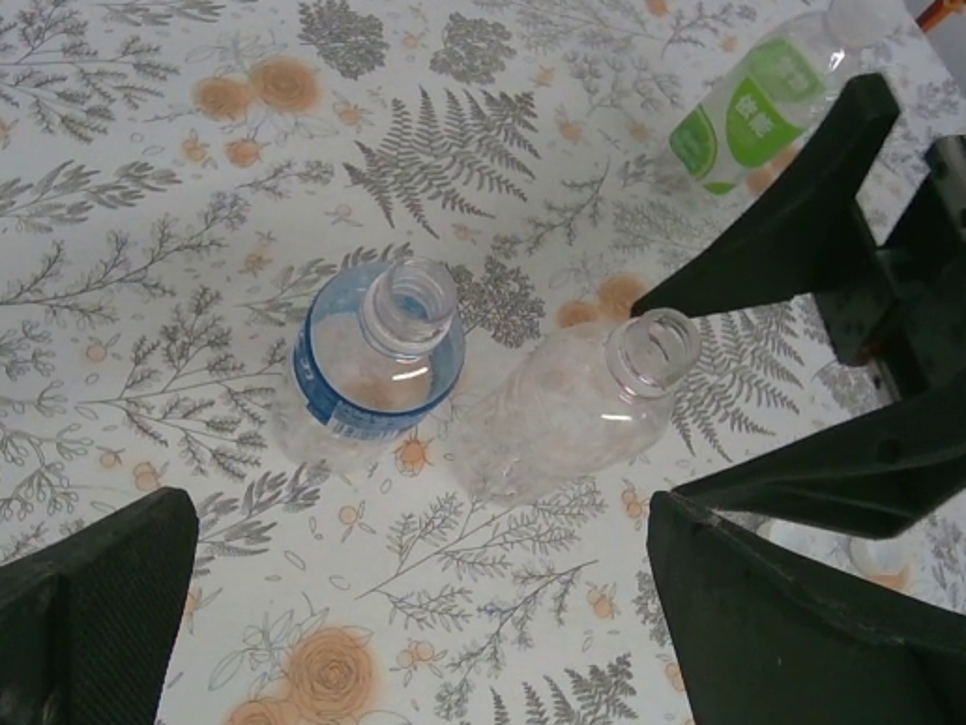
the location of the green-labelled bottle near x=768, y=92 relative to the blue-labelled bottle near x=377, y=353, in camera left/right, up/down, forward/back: 22 centimeters right, 17 centimeters up and 16 centimeters forward
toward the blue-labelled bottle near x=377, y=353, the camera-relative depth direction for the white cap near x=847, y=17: closer
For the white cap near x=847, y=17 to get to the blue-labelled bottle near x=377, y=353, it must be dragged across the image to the left.
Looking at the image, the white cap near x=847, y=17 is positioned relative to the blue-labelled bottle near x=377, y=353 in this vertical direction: up.
